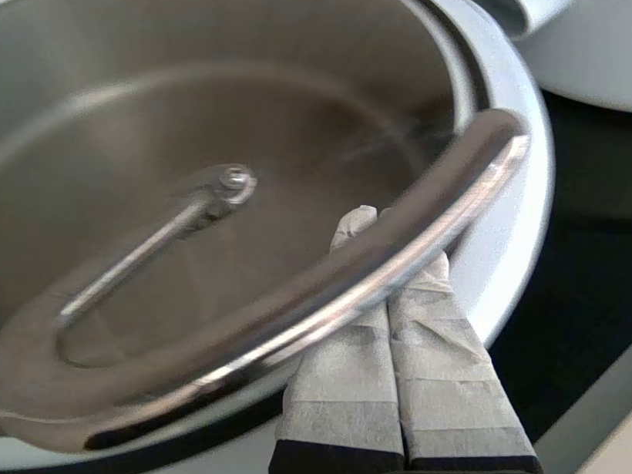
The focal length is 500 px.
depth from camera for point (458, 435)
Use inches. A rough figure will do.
3 in.
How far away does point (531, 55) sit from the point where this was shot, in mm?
362 mm.
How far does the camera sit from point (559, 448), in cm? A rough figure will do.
24 cm.
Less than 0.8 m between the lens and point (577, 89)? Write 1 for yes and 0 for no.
1
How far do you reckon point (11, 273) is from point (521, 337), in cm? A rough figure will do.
29 cm.
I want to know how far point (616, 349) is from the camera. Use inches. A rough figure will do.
10 in.
